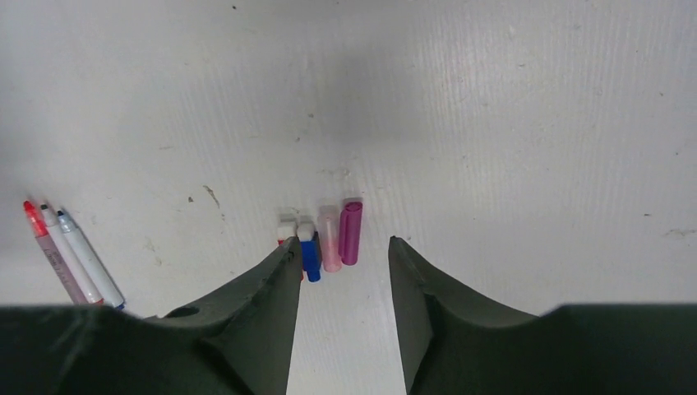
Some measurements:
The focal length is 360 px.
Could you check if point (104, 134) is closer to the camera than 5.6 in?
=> no
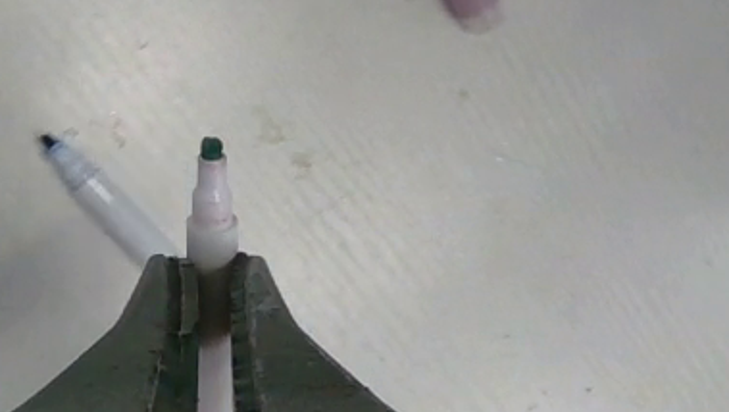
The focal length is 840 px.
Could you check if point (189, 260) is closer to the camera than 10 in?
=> yes
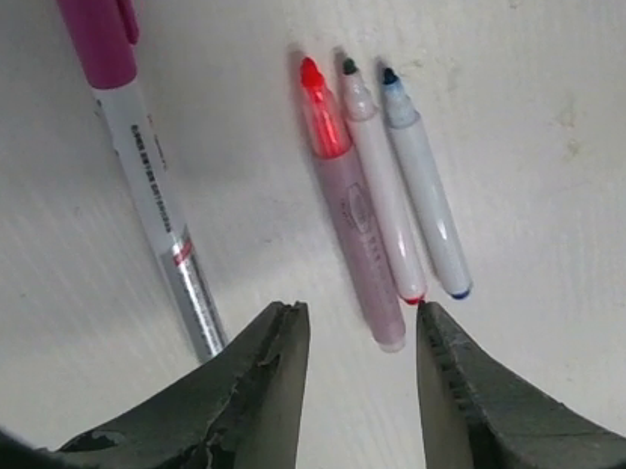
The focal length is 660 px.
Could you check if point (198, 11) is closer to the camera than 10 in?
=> yes
